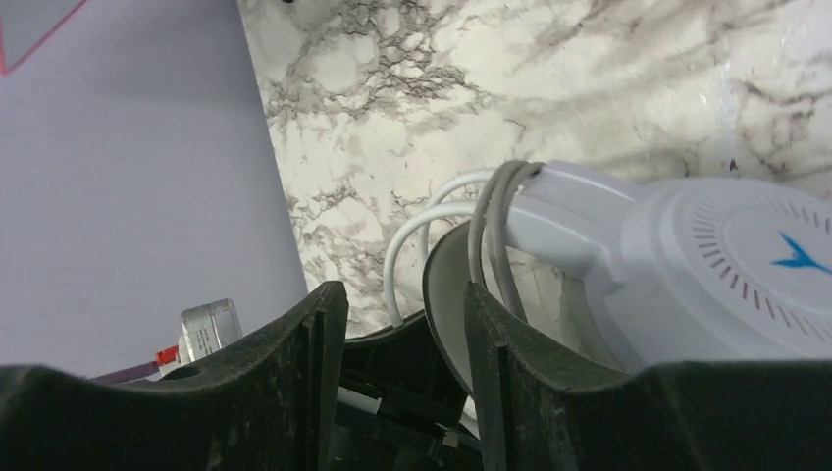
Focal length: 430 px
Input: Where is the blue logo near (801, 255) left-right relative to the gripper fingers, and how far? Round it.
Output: 12 centimeters right.
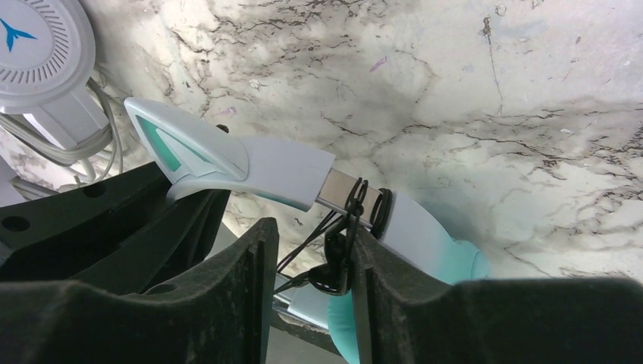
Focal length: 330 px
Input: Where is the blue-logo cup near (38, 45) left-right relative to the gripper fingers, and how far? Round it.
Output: 17 centimeters left.
